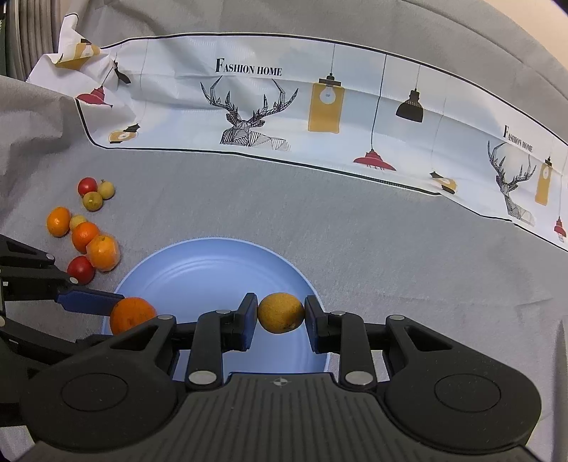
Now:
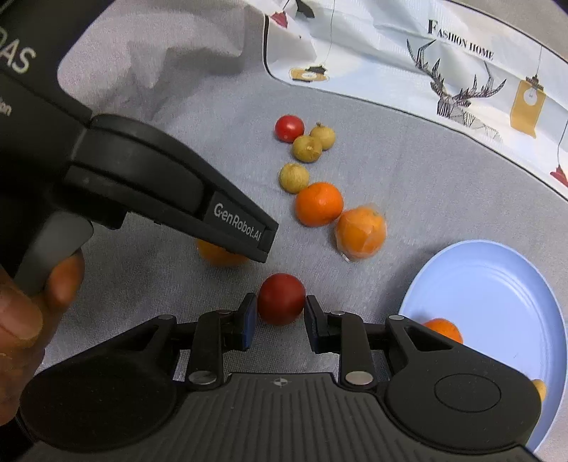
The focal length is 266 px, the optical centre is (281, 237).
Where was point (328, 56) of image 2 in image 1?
[145, 113]
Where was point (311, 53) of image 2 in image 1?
[128, 115]
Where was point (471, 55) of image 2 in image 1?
[259, 78]
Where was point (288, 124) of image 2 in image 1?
[84, 185]
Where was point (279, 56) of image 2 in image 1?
[98, 126]
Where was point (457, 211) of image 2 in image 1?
[201, 222]
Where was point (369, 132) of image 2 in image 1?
[146, 177]
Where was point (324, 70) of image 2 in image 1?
[137, 127]
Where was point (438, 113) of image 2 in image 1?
[222, 141]
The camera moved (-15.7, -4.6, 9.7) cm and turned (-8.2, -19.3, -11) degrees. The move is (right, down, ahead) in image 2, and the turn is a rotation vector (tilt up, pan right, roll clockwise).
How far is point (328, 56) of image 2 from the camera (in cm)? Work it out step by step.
Same point in image 1: (145, 113)
Lens distortion: too large to triangulate
Depth by eye ≈ 39.7 cm
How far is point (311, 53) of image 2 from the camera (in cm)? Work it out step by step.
Same point in image 1: (128, 115)
Lens distortion: too large to triangulate
Depth by eye ≈ 38.3 cm
